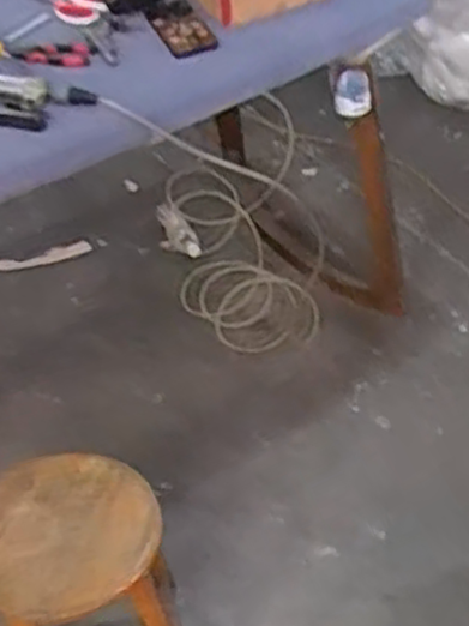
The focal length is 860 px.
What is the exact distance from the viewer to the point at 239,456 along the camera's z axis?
6.161 feet

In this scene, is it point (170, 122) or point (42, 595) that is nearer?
point (42, 595)

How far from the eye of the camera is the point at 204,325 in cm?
219.6

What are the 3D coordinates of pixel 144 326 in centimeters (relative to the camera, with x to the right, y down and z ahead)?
(-22.3, 3.9, 216.4)

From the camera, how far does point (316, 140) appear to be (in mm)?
2688

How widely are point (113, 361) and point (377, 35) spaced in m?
0.915

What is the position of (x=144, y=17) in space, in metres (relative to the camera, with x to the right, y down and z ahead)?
(-0.157, -0.508, 1.628)

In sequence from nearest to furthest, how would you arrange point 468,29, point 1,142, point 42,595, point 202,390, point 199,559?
point 42,595 < point 1,142 < point 199,559 < point 202,390 < point 468,29

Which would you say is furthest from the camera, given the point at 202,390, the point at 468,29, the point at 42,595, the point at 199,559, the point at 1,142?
the point at 468,29

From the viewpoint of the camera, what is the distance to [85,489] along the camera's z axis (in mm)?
1265

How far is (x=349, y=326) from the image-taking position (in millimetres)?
2139

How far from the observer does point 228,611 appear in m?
1.570

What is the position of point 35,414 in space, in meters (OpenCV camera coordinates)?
(-0.464, 0.239, 2.005)

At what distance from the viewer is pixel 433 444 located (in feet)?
5.900

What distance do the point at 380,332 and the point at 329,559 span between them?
0.663 meters

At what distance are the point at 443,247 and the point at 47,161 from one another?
1.152 meters

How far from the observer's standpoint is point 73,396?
1.994m

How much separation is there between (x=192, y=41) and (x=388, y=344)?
0.874m

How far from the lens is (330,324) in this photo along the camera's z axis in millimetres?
2153

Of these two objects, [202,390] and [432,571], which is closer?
[432,571]

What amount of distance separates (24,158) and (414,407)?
0.972 meters

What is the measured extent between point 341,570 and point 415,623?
186 mm

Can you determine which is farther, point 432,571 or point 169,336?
point 169,336
